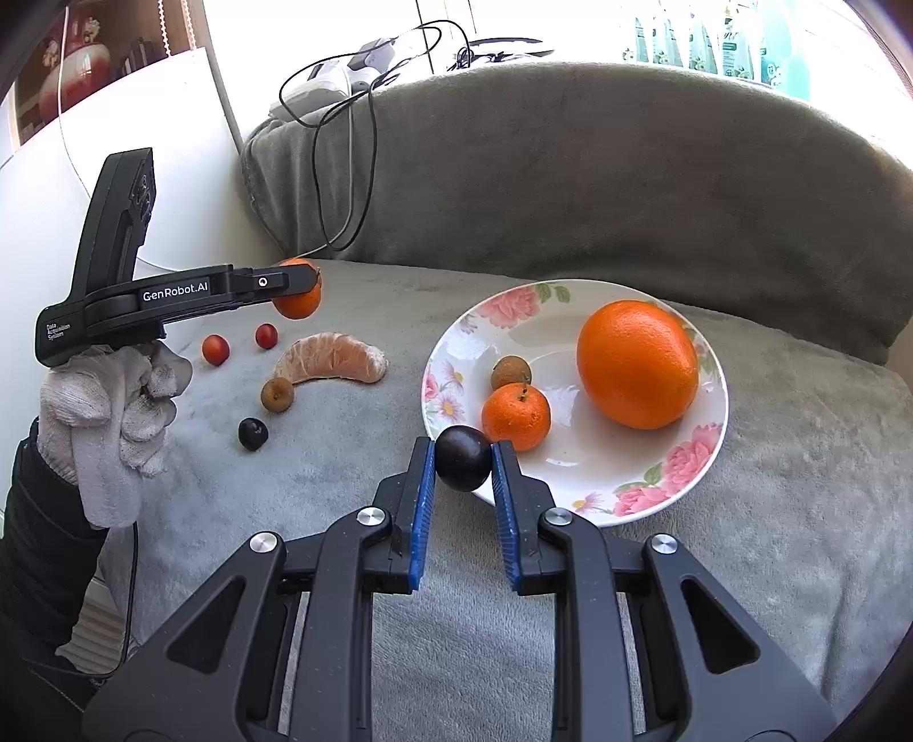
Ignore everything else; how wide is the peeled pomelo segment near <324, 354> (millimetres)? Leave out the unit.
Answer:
37
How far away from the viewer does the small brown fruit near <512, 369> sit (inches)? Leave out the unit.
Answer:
8.1
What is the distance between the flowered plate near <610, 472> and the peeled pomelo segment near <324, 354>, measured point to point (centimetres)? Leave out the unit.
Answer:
22.4
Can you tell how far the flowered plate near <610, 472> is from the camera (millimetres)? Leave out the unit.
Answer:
163
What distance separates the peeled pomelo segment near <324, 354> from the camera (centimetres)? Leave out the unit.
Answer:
27.1
